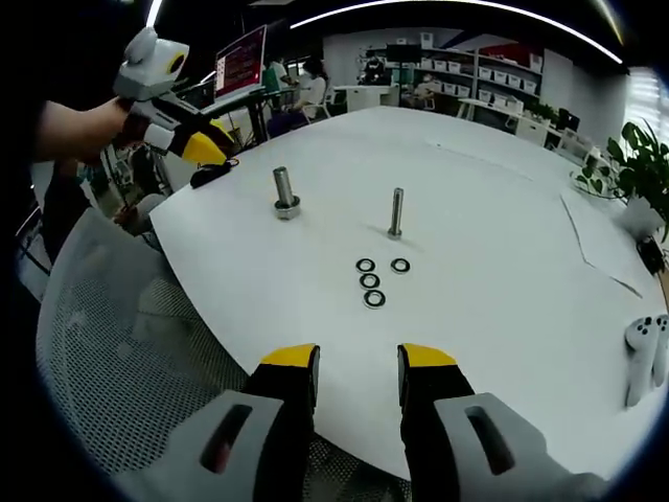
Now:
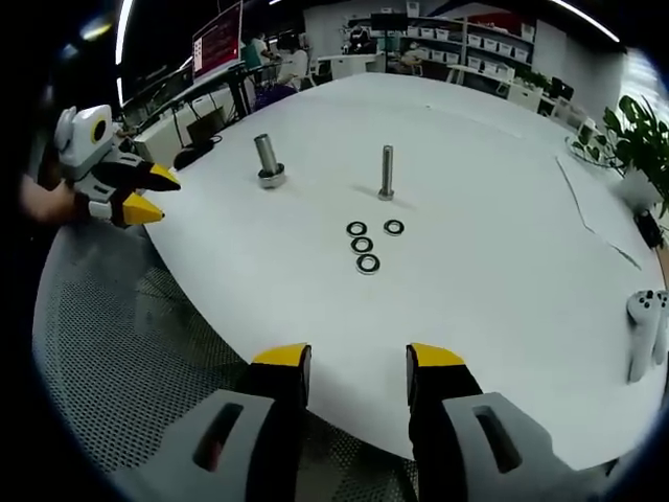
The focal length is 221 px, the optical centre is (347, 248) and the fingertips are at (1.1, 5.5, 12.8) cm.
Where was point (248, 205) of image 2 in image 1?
[263, 234]
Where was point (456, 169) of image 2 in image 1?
[461, 210]
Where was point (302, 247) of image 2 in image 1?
[313, 279]
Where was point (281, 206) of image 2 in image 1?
[294, 238]
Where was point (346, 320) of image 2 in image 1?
[351, 349]
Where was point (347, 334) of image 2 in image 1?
[352, 360]
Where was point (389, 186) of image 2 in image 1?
[397, 226]
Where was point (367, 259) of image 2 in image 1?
[374, 294]
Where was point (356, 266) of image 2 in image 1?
[363, 300]
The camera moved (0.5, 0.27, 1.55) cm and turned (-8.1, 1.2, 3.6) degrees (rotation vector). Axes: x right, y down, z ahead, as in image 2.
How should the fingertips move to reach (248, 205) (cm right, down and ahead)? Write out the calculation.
In image 1: (263, 234)
Lens distortion: small
Corrected for the turn = (263, 234) rotated by (8.1, -1.2, -3.6) degrees = (254, 208)
Shift in x = 254 - 248 = 6 px, too small to triangulate
Depth by eye: about 24.8 cm
Right of the camera: about -12.2 cm
Down from the camera: about -5.3 cm
Offset = (right, down, depth) - fingertips = (-12.2, -5.3, 24.8) - (1.1, 5.5, 12.8) = (-13.3, -10.8, 12.0) cm
If I closed now, would that point be between the fingertips? no
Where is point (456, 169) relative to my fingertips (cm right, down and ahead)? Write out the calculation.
In image 1: (461, 210)
Lens distortion: too large to triangulate
Depth by eye: about 25.9 cm
Right of the camera: about 14.7 cm
Down from the camera: about -10.6 cm
Offset = (right, down, depth) - fingertips = (14.7, -10.6, 25.9) - (1.1, 5.5, 12.8) = (13.6, -16.1, 13.1) cm
If I closed now, would that point be between the fingertips? no
